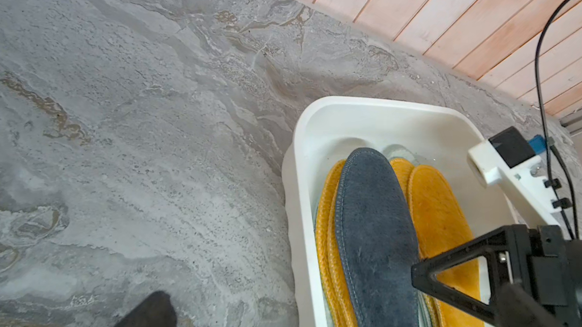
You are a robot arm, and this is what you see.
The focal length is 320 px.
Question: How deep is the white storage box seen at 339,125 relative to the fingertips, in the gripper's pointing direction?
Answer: 220 millimetres

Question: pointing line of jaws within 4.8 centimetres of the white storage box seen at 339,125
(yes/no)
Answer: no

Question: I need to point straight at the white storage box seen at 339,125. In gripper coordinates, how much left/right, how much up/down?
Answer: right by 3 millimetres, down by 62 millimetres

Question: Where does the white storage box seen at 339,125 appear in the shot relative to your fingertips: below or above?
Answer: above

